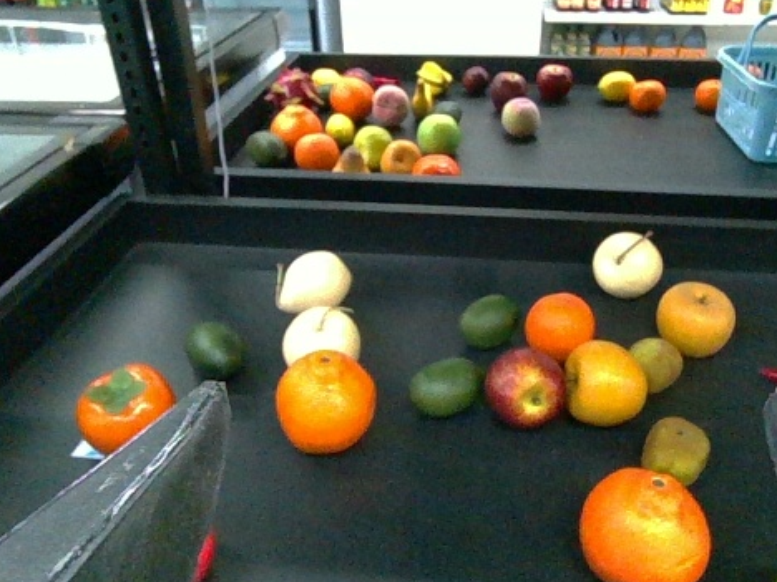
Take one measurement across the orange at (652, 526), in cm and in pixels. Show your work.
Physical size ≈ 9.5 cm
Edges: (600, 579), (689, 490)
Size in pixels = √((689 − 600)² + (579 − 490)²) = 126 px
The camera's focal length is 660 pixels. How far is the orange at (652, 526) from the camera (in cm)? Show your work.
Distance from the camera = focal length × physical size ÷ size in pixels = 660 × 9.5 ÷ 126 = 49.8 cm
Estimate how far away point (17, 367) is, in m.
0.737
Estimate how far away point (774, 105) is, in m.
1.189
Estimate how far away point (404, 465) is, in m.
0.619
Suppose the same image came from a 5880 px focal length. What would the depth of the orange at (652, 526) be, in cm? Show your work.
Distance from the camera = focal length × physical size ÷ size in pixels = 5880 × 9.5 ÷ 126 = 443.3 cm
